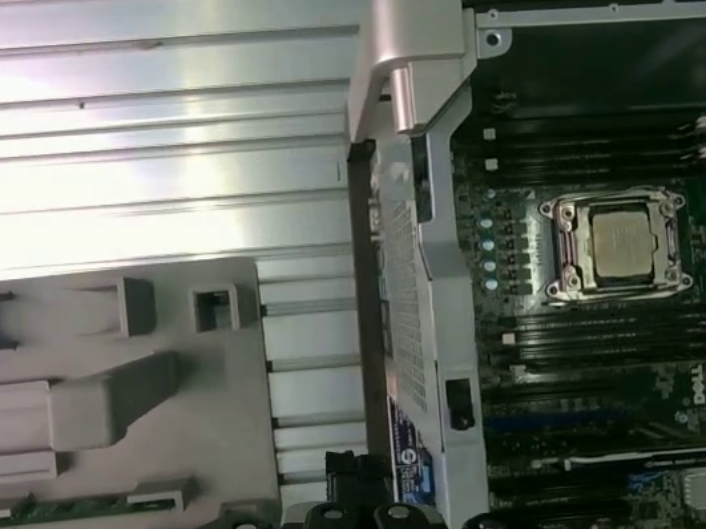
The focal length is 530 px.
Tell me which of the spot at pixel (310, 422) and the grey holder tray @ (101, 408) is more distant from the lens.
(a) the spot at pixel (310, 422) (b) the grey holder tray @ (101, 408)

a

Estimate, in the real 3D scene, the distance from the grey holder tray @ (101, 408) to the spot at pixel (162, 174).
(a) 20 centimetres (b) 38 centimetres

a

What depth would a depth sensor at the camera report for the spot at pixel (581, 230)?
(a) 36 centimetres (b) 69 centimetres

a

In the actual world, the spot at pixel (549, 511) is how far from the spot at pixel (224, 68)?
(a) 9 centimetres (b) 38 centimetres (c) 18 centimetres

b

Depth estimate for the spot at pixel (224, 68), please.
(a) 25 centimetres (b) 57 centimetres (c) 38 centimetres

c

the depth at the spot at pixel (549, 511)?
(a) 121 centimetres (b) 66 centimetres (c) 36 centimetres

c

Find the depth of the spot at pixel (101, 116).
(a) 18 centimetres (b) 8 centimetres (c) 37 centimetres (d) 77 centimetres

c

